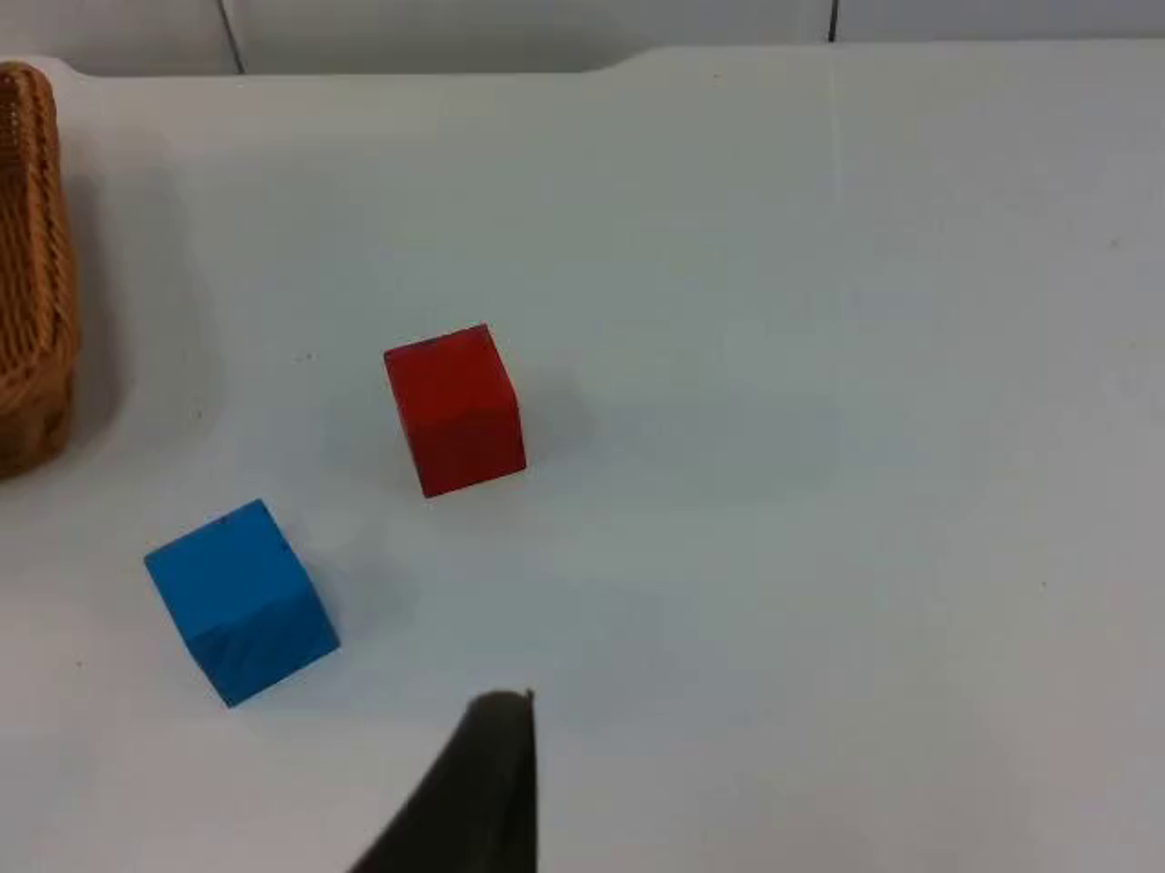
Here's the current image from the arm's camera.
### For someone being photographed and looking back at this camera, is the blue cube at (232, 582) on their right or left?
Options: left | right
right

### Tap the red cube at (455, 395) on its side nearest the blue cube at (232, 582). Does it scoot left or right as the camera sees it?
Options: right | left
right

